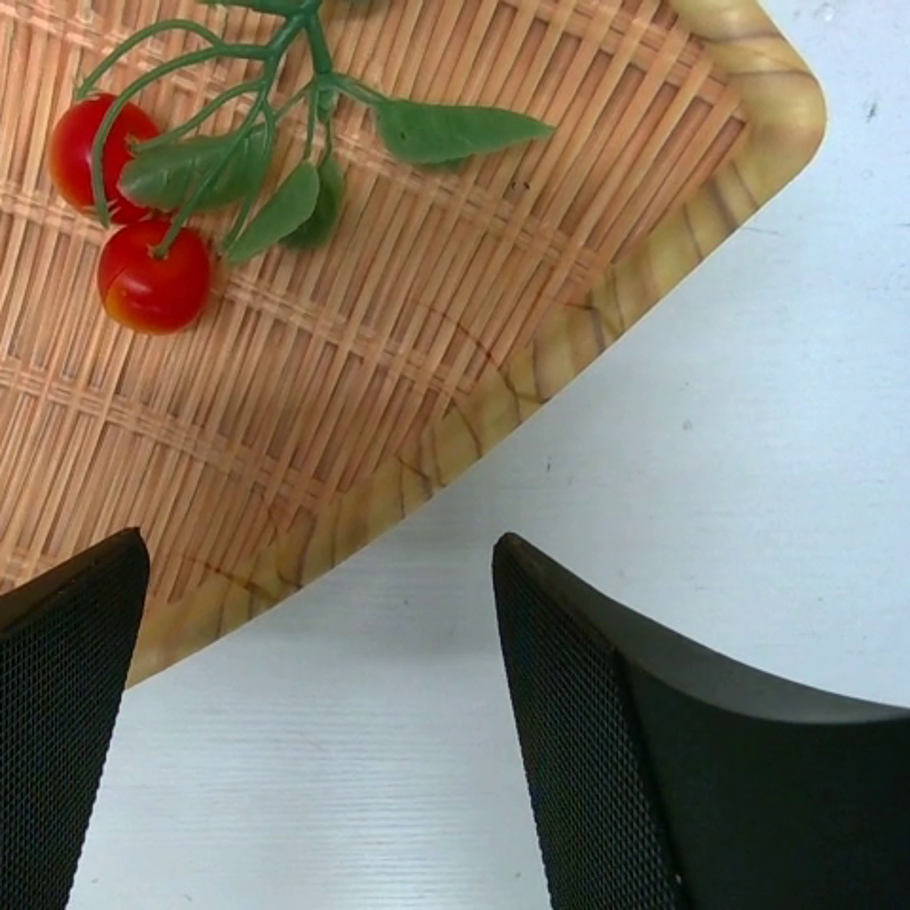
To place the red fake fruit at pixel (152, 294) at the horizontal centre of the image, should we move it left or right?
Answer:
Right
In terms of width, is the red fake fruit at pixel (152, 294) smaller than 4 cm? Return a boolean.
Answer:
True
